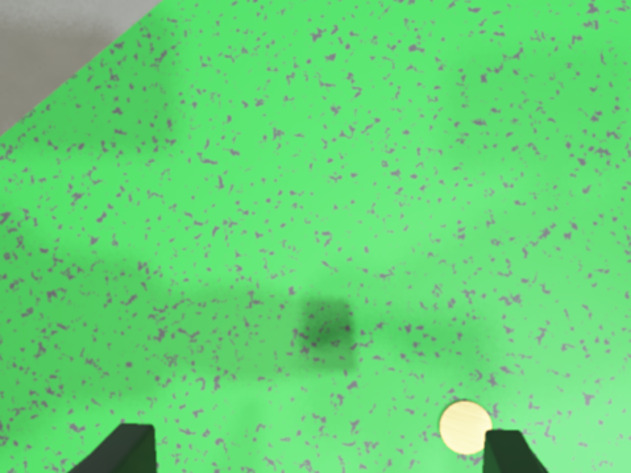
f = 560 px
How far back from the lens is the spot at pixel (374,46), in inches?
8.9 in

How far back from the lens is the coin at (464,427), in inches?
7.6 in

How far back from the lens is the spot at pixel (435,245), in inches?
8.2 in

